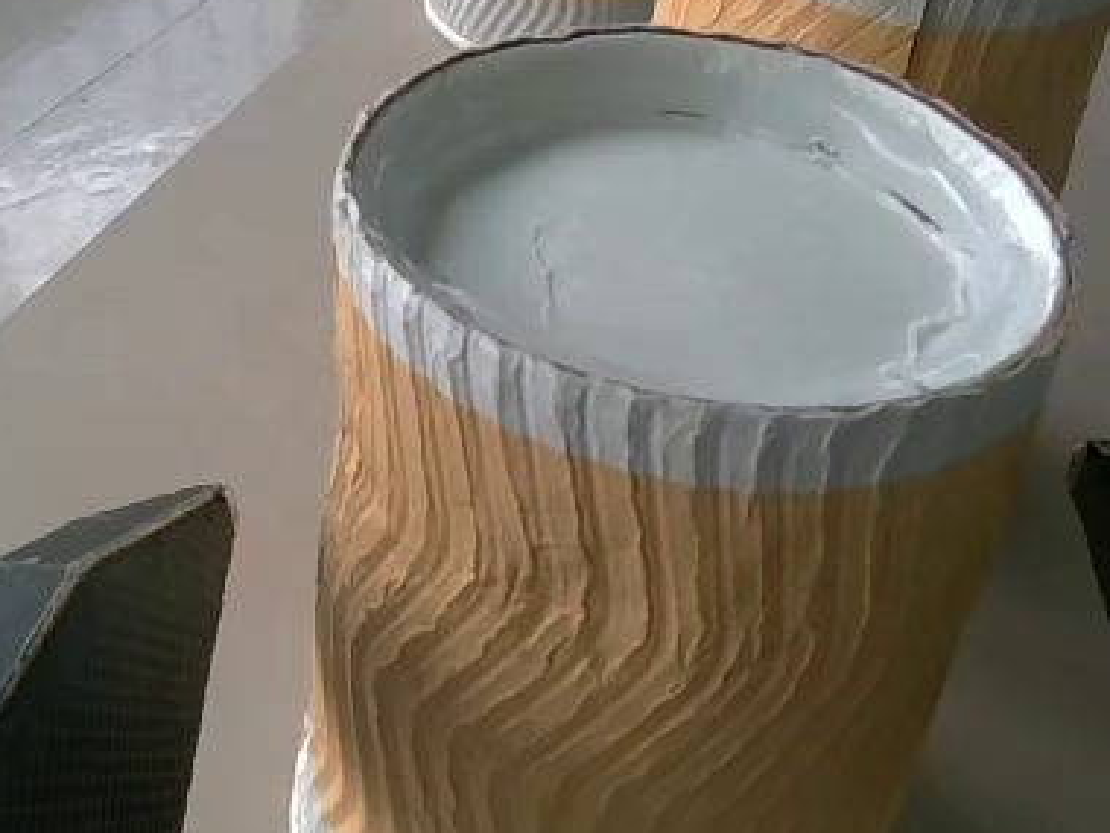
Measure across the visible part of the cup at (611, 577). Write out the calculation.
Actual size ≈ 5.0 cm
Endpoints: (322, 557), (971, 602)
Apparent size = √((971 − 322)² + (602 − 557)²) = 651 px
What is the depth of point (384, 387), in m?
0.078
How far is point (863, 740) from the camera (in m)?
0.086
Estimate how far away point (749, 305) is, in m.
0.080
